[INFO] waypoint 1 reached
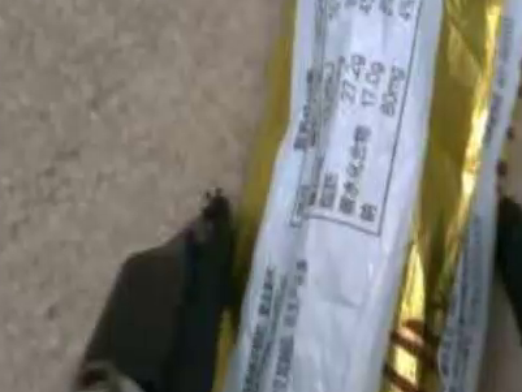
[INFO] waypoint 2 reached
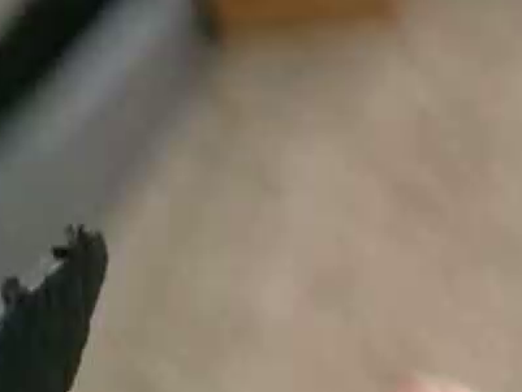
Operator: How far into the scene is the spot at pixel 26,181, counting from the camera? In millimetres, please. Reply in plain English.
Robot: The photo places the spot at pixel 26,181 at a depth of 916 mm.
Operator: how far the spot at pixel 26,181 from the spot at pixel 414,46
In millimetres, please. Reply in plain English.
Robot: Measured in 3D, the distance from the spot at pixel 26,181 to the spot at pixel 414,46 is 728 mm.
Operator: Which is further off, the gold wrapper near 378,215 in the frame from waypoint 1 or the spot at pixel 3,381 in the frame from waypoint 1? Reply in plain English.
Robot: Of the gold wrapper near 378,215 in the frame from waypoint 1 and the spot at pixel 3,381 in the frame from waypoint 1, the camera is farther from the spot at pixel 3,381 in the frame from waypoint 1.
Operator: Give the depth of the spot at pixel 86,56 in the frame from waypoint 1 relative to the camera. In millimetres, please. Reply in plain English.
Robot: The camera is separated from the spot at pixel 86,56 in the frame from waypoint 1 by 140 mm.
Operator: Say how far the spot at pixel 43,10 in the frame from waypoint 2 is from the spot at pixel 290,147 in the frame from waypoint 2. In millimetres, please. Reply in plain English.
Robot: The spot at pixel 290,147 in the frame from waypoint 2 lies at a distance from the spot at pixel 43,10 in the frame from waypoint 2 of about 414 mm.
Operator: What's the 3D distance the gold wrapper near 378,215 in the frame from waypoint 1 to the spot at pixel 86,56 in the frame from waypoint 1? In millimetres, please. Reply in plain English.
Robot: The 3D distance between the gold wrapper near 378,215 in the frame from waypoint 1 and the spot at pixel 86,56 in the frame from waypoint 1 comes to 70 mm.
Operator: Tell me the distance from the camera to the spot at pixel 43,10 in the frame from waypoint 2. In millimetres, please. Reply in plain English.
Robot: The spot at pixel 43,10 in the frame from waypoint 2 has a depth from the camera of 986 mm.
